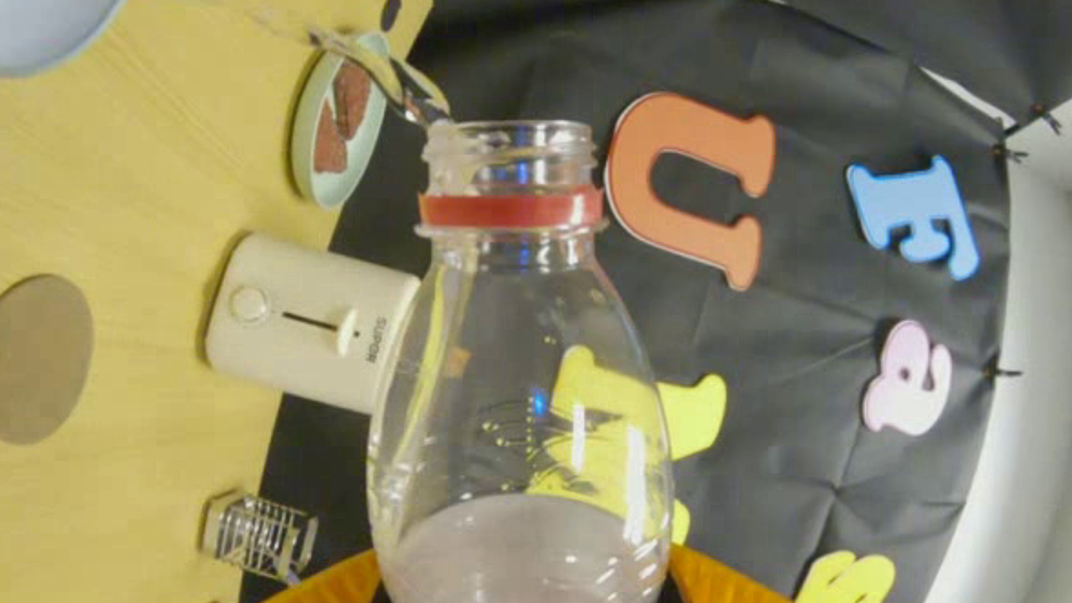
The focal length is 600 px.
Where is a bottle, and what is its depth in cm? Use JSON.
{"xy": [517, 429], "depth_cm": 9.3}
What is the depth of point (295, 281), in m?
0.42
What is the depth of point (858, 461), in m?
0.95
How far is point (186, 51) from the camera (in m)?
0.28
